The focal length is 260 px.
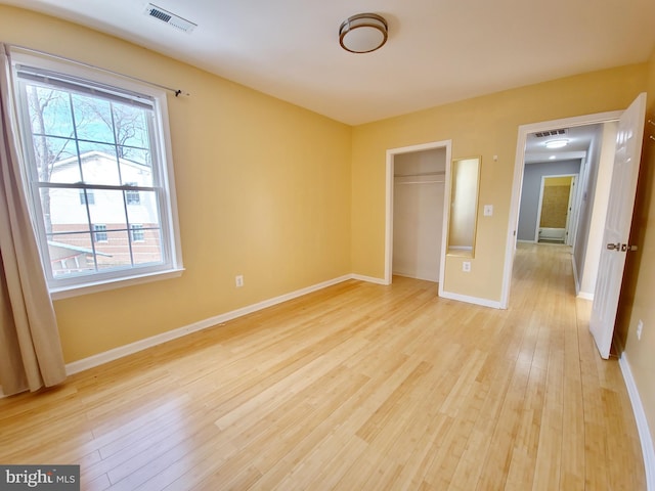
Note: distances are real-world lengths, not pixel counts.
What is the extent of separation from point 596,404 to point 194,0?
3.65 metres

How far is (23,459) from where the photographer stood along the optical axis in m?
1.34

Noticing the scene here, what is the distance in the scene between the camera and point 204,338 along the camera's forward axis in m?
2.57

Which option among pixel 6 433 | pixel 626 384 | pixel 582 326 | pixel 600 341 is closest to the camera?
pixel 6 433

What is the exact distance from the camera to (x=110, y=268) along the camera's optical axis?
7.16 ft

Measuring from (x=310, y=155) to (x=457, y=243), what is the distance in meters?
2.40

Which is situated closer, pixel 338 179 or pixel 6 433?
pixel 6 433

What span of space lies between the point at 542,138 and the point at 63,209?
667 cm

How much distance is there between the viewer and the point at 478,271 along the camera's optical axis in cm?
339

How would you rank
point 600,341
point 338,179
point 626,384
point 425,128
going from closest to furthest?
point 626,384, point 600,341, point 425,128, point 338,179

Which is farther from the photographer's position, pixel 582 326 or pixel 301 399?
pixel 582 326

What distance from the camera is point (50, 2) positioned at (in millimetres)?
1668

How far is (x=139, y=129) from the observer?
7.41 ft

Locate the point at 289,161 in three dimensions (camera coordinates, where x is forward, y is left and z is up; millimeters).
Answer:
(3416, 500, 1101)

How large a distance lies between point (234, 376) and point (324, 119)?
3.48m

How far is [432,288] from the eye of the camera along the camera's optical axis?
404 centimetres

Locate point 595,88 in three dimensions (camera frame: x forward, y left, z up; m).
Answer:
(2.51, -2.57, 1.51)

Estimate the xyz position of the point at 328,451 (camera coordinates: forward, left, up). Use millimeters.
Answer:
(1379, -3, -1085)

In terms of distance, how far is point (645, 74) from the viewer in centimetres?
231

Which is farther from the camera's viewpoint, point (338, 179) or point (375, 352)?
point (338, 179)

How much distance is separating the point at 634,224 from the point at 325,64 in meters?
3.04

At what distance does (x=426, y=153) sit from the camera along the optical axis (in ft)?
14.1

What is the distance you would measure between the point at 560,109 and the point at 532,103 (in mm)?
263
